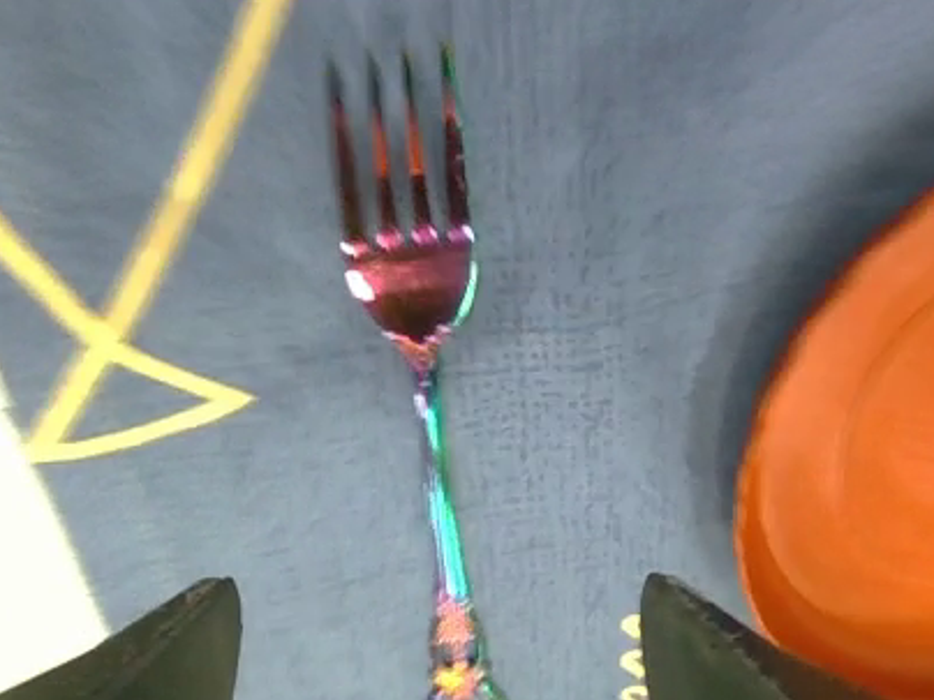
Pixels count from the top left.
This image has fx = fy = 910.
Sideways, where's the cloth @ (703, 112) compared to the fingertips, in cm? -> 5.2 cm to the right
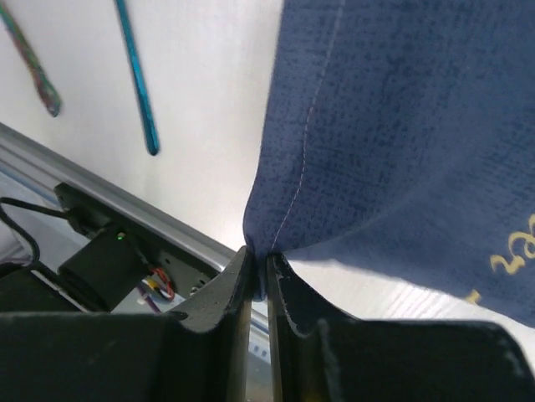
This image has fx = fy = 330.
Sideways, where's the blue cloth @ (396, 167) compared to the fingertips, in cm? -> 5.6 cm to the right
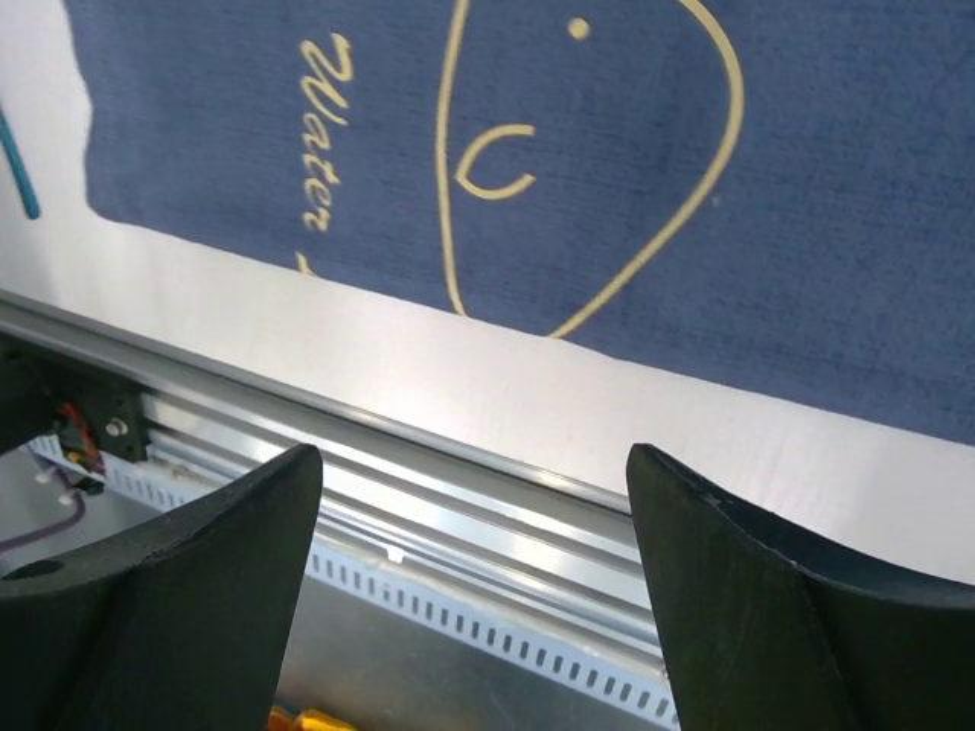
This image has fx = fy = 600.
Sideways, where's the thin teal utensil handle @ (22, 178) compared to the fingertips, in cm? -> 27.9 cm to the left
